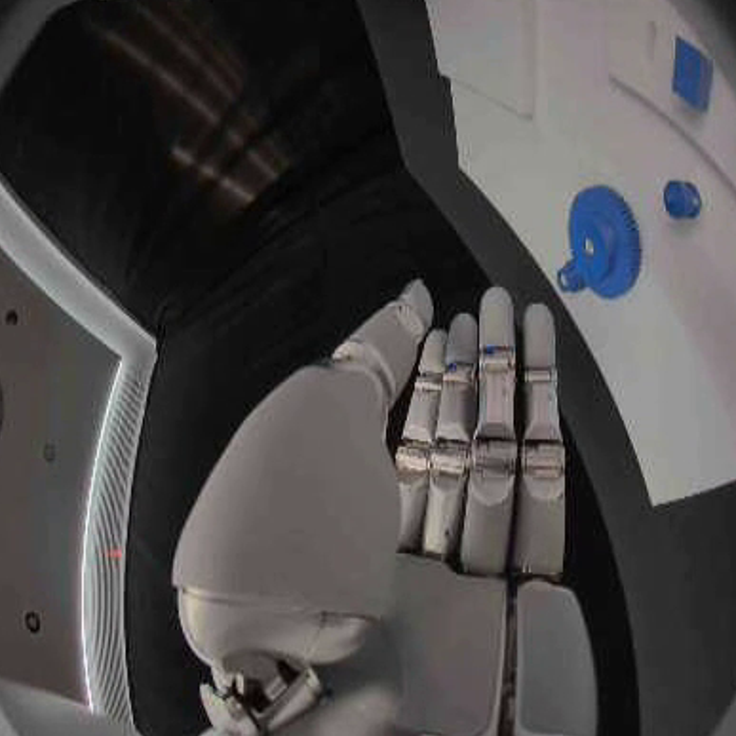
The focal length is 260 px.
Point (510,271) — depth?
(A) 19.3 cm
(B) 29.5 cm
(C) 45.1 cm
B
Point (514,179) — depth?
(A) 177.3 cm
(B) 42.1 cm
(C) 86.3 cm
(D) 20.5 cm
D
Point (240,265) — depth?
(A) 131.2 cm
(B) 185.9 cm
A
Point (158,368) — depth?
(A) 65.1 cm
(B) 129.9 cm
B
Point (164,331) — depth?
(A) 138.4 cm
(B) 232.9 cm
A
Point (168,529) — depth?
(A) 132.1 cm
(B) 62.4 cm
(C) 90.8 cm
C
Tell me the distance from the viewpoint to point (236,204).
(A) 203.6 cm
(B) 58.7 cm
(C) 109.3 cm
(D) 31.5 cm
C
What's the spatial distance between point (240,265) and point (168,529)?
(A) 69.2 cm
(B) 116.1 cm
B
